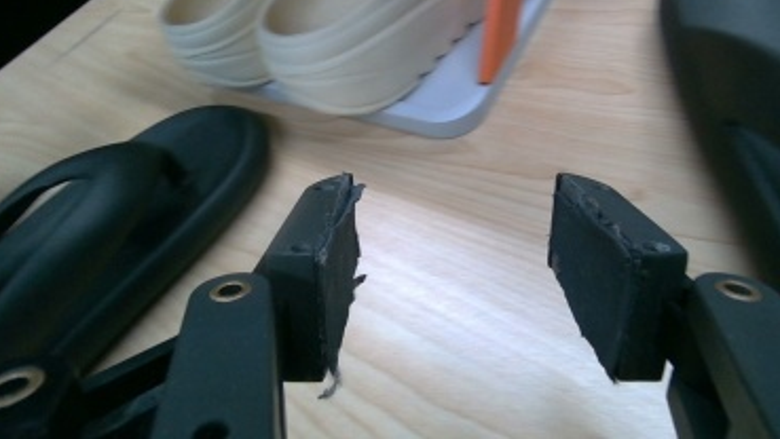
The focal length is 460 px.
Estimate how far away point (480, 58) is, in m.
0.23
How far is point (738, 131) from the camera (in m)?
0.17
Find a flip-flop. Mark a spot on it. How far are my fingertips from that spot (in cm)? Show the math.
Where the fingertips would meet: at (453, 220), depth ~ 11.2 cm
Flip-flop: at (75, 262), depth ~ 19.2 cm
Ahead = object depth - fingertip depth = 19.2 - 11.2 = 8.0 cm
Right of the fingertips ~ -15.3 cm
Down from the fingertips ~ 2.4 cm
Distance = sqrt(ahead**2 + right**2 + down**2) = sqrt(8.0**2 + (-15.3)**2 + 2.4**2) = 17.4 cm
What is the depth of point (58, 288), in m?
0.19
